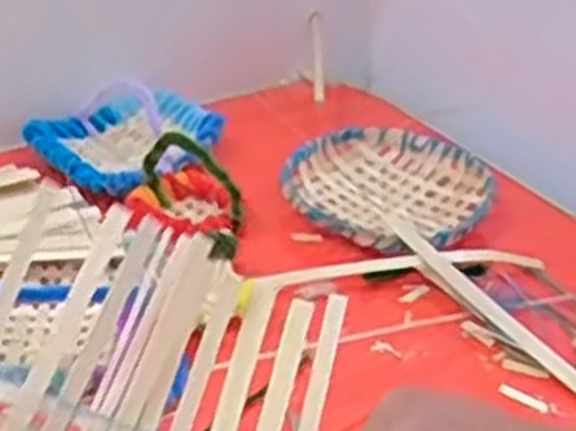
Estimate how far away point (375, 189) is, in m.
0.552
